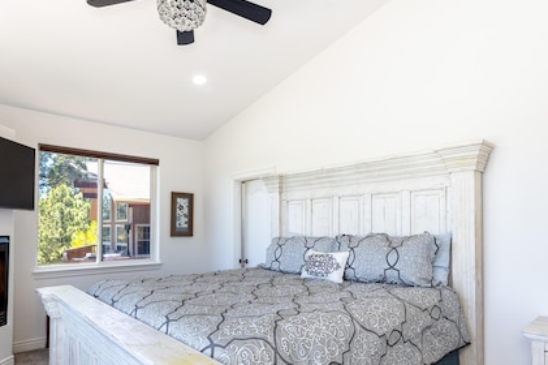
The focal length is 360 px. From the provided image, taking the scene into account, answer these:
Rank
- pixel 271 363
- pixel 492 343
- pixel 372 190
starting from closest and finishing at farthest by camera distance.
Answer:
pixel 271 363, pixel 492 343, pixel 372 190

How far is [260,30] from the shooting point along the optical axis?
332cm

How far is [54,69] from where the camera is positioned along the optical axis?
324 centimetres

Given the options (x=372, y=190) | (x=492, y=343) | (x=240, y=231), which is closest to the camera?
(x=492, y=343)

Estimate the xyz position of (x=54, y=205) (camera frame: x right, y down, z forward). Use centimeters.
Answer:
(-246, 27, 389)

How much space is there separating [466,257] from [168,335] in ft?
6.80

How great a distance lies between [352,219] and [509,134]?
1.34 meters

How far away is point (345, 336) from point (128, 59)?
3.01 meters

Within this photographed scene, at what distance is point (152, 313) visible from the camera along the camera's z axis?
1.66 metres

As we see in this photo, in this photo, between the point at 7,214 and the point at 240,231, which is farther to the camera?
the point at 240,231

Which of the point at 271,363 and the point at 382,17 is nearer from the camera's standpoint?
the point at 271,363

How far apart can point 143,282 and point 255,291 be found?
844 mm

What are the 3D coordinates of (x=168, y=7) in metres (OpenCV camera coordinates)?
(-0.54, -0.88, 1.90)

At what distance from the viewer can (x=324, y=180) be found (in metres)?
3.57

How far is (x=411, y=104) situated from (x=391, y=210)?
0.88 metres

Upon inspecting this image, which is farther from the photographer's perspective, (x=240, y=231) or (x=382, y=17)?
(x=240, y=231)

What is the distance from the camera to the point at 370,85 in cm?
338

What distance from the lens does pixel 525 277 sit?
236 cm

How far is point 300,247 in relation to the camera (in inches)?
128

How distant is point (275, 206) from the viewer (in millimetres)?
3988

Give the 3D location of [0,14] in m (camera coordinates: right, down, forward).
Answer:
(-1.96, -1.18, 2.60)

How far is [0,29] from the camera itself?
8.90 feet

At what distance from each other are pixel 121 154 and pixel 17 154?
1227mm
